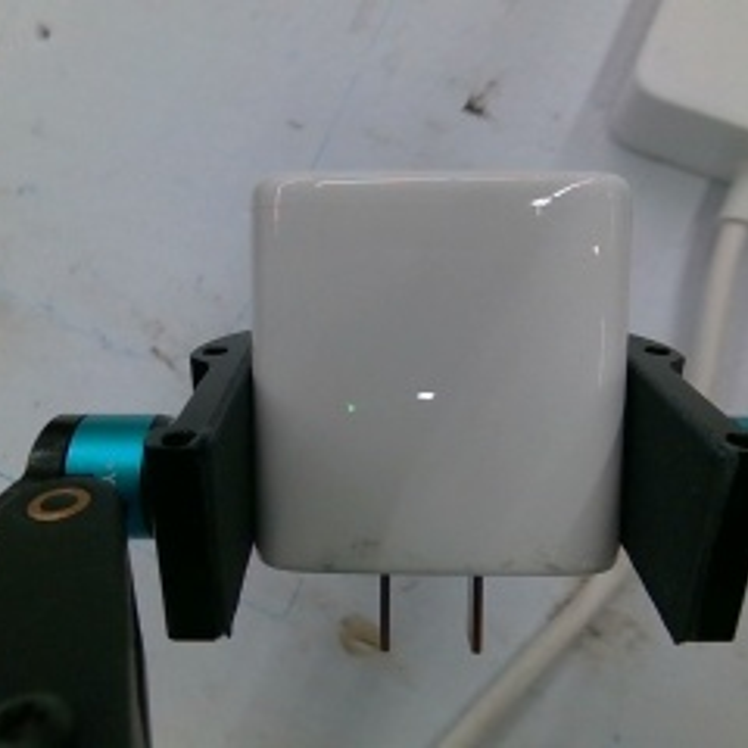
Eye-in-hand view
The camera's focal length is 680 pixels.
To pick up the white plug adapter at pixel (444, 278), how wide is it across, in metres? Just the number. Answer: 0.049
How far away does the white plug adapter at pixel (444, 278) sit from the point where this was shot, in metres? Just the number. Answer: 0.087
